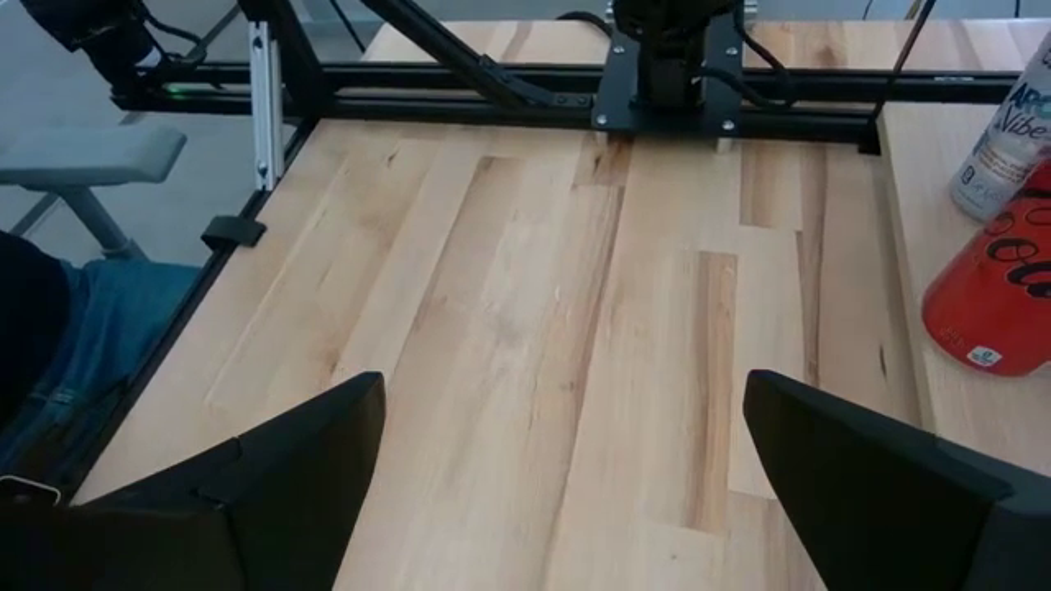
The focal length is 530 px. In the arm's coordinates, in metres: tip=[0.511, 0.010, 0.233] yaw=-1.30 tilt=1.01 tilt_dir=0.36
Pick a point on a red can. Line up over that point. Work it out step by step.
Red can: pixel (987, 301)
Spot straight below the gripper: (595, 581)
Error right in the image ≈ 0.201 m
Error up in the image ≈ 0.103 m
Image right, in the arm's axes = (cos(yaw), sin(yaw)) = (cos(-1.30), sin(-1.30)) = (0.267, -0.964)
Image up, in the arm's axes = (-sin(yaw), cos(yaw)) = (0.964, 0.267)
Move = error right × image right + error up × image up = 0.201 × (0.267, -0.964) + 0.103 × (0.964, 0.267) = (0.153, -0.166) m
Target = tip + move = (0.511, 0.010) + (0.153, -0.166) = (0.664, -0.156) m
Distance to move = √(0.153² + (-0.166)²) = 0.226 m
Lined up before the move (within 0.02 m)? 0.226 ≥ 0.02, so no
